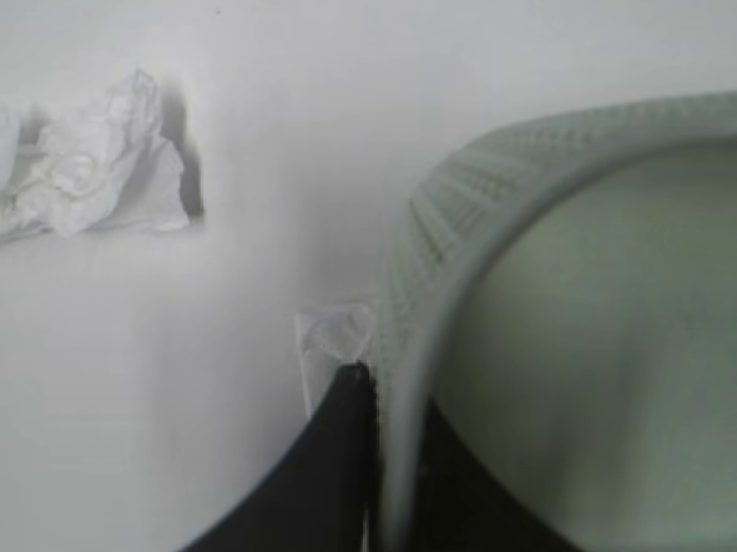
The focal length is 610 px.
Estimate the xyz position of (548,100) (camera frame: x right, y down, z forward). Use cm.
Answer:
(6.0, -5.9, 20.4)

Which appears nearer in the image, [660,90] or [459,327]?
[459,327]

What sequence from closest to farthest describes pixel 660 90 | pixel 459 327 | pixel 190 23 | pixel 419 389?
pixel 419 389
pixel 459 327
pixel 190 23
pixel 660 90

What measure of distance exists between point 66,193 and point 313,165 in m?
0.073

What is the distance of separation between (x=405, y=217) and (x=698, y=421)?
10.2cm

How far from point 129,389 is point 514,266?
0.131m

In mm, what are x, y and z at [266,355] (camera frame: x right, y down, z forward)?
(-34, 27, 207)

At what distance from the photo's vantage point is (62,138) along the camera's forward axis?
17.5cm

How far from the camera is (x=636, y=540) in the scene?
0.172m

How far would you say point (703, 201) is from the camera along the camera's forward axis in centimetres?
15.6

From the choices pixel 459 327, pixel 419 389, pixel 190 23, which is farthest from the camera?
pixel 190 23

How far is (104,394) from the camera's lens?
20.2cm

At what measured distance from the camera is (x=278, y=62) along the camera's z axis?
7.55 inches

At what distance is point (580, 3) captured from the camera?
20.1 centimetres

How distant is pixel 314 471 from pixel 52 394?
0.151m

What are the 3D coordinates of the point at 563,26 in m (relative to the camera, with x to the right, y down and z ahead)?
(0.064, -0.083, 0.201)

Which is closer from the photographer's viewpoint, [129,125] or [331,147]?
[129,125]

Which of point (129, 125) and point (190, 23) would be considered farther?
point (190, 23)

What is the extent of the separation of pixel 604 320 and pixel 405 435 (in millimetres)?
88

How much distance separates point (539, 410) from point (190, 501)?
123 millimetres

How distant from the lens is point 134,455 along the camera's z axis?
20.6 centimetres

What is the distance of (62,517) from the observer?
0.206m

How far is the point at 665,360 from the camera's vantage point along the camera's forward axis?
0.536 feet
